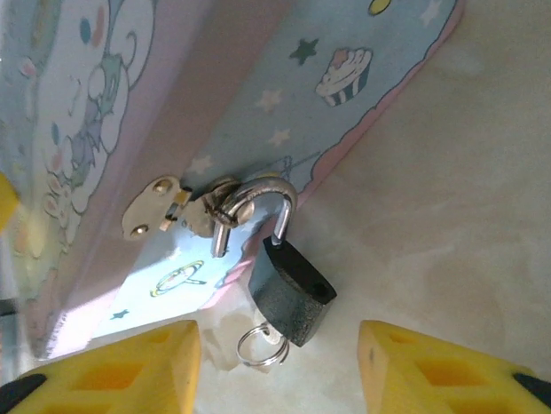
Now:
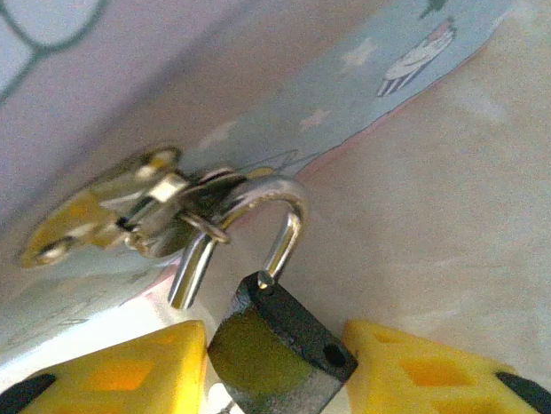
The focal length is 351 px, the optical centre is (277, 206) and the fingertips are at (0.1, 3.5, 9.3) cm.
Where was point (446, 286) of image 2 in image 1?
[442, 227]
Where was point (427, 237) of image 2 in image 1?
[424, 187]
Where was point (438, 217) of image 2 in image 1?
[433, 169]
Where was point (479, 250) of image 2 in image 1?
[469, 191]
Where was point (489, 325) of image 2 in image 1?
[482, 259]
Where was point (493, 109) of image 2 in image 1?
[479, 65]
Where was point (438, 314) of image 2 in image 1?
[437, 251]
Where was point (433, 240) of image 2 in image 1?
[429, 188]
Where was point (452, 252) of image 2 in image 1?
[445, 197]
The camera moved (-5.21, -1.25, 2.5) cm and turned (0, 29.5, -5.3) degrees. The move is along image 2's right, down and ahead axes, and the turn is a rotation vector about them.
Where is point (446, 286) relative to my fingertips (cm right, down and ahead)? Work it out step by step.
Match in image 1: (442, 227)
Lens distortion: small
Without the rotation = (442, 227) rotated by (0, -29.5, 5.3) degrees = (248, 231)
Disparity in x = 248 - 446 = -198 px
Pixels from centre = 248 - 277 = -29 px
Depth = (focal length * move right - pixels from centre * move ahead) / disparity = (351 * (-5.21) - (-29) * 2.5) / (-198) = (-1828.71 - (-72.5)) / (-198) = -1756.21 / (-198) = 8.9 cm
Right of the camera = (x - centre x) * depth / focal length = (446 - 277) * 8.9 / 351 = 4.3 cm
Down from the camera = (y - centre y) * depth / focal length = (286 - 206) * 8.9 / 351 = 2.0 cm
Offset = (right, down, depth) - fingertips = (4.3, 2.0, 8.9) - (0.1, 3.5, 9.3) = (4.2, -1.5, -0.4) cm
Would the fingertips close on that exact spot? maybe
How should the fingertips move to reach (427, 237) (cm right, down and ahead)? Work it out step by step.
Match in image 1: (424, 187)
Lens distortion: small
Without the rotation = (424, 187) rotated by (0, -29.5, 5.3) degrees = (237, 193)
Disparity in x = 237 - 427 = -190 px
Pixels from centre = 237 - 277 = -40 px
Depth = (focal length * move right - pixels from centre * move ahead) / disparity = (351 * (-5.21) - (-40) * 2.5) / (-190) = (-1828.71 - (-100)) / (-190) = -1728.71 / (-190) = 9.1 cm
Right of the camera = (x - centre x) * depth / focal length = (427 - 277) * 9.1 / 351 = 3.9 cm
Down from the camera = (y - centre y) * depth / focal length = (237 - 206) * 9.1 / 351 = 0.8 cm
Offset = (right, down, depth) - fingertips = (3.9, 0.8, 9.1) - (0.1, 3.5, 9.3) = (3.8, -2.7, -0.2) cm
Would the fingertips close on that exact spot? no
